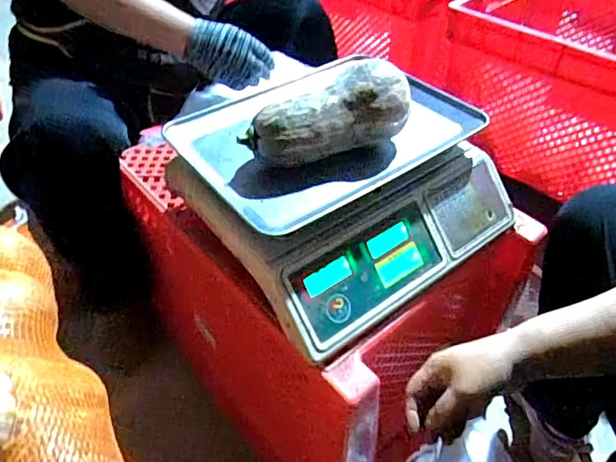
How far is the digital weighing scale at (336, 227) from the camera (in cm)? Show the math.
Edge pixels: (251, 275), (480, 108)
Actual size ≈ 34.6 cm
Size in pixels = √((480 - 251)² + (275 - 108)²) = 283 px
Focal length ≈ 480 px
Distance = focal length × actual size / size in pixels = 480 × 34.6 / 283 = 58.7 cm
